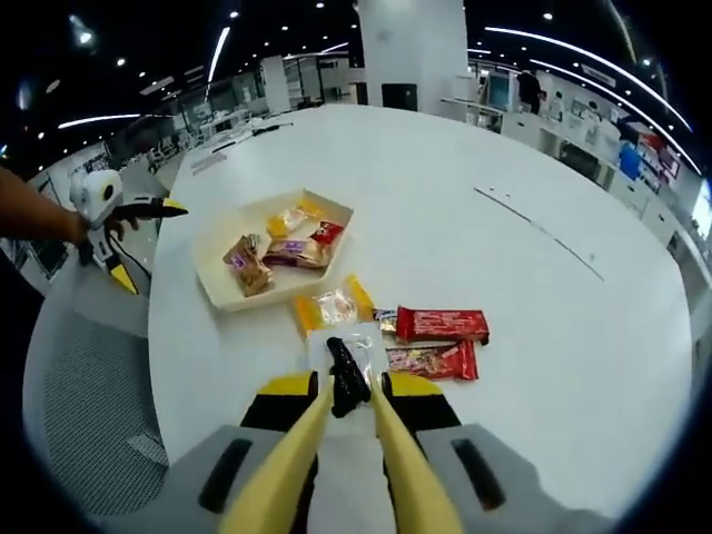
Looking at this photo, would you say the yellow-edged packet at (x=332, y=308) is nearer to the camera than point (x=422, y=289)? Yes
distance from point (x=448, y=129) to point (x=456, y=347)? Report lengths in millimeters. Around 852 millimetres.
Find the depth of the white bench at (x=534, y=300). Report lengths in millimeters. The depth is 206 millimetres.
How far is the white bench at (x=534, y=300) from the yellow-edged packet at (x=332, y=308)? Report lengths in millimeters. About 225 millimetres apart.
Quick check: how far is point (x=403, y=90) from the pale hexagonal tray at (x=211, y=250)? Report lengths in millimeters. They're about 2810 millimetres apart.
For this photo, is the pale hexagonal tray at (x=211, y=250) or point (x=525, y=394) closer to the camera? Point (x=525, y=394) is closest.
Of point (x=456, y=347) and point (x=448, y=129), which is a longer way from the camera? Point (x=448, y=129) lies farther out.
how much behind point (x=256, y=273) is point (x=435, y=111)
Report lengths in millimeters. Roughly 2014 millimetres.
